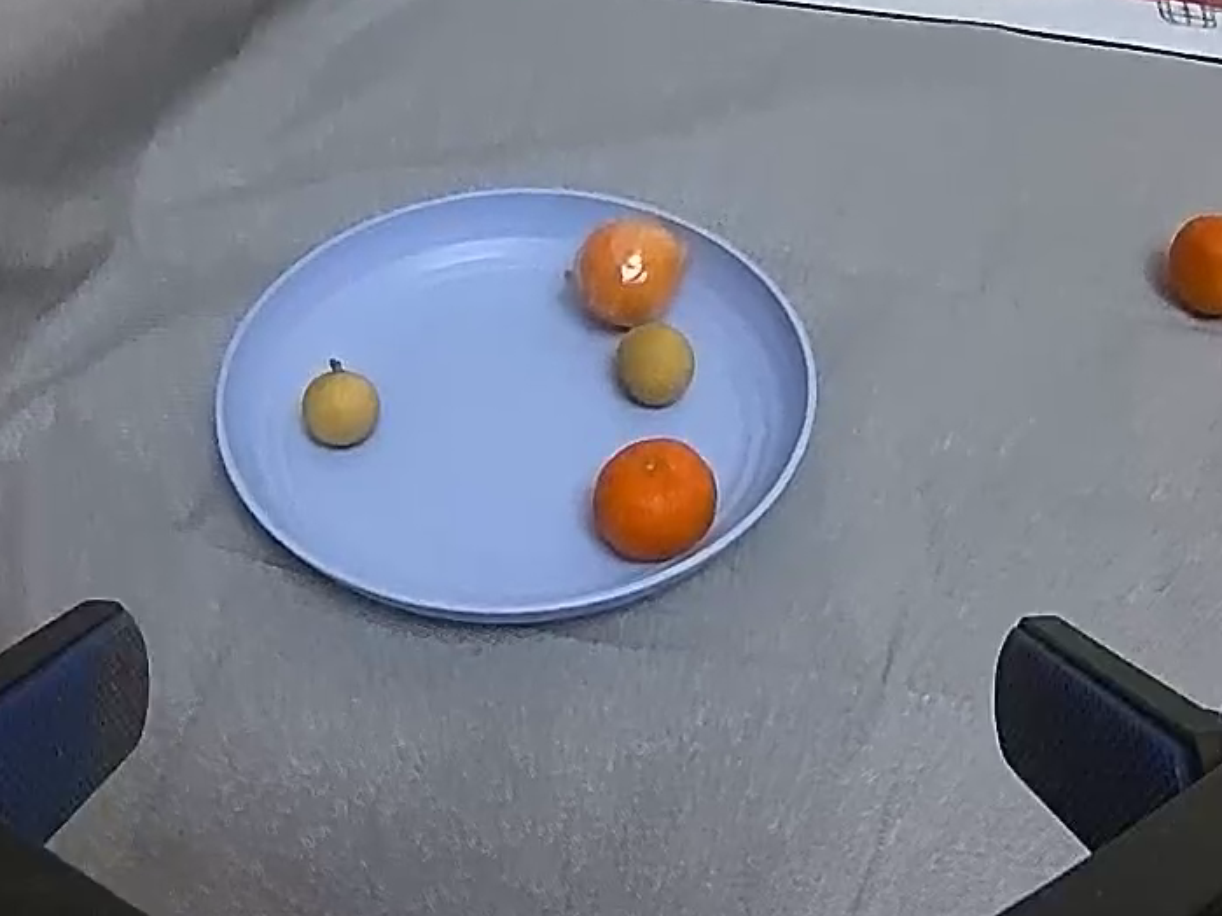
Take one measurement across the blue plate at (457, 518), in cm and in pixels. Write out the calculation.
True size ≈ 19.9 cm
Edge pixels: (217, 405), (815, 405)
Apparent size = 815 − 217 = 598 px
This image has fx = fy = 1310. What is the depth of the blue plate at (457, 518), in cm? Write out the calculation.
Depth = focal length × true size ÷ apparent size = 1310 × 19.9 ÷ 598 = 43.6 cm
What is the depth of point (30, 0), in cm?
44.7
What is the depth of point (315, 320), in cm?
47.3
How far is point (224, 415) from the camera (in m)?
0.42
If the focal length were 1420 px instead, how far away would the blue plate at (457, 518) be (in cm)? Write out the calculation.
Depth = focal length × true size ÷ apparent size = 1420 × 19.9 ÷ 598 = 47.3 cm
